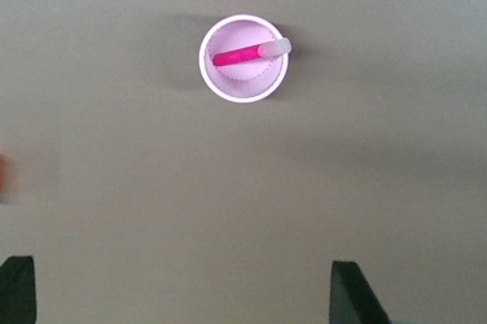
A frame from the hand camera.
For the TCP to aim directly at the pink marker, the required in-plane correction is 7.4 cm to the right and 8.2 cm up.
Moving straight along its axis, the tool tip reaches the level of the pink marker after 34.3 cm.
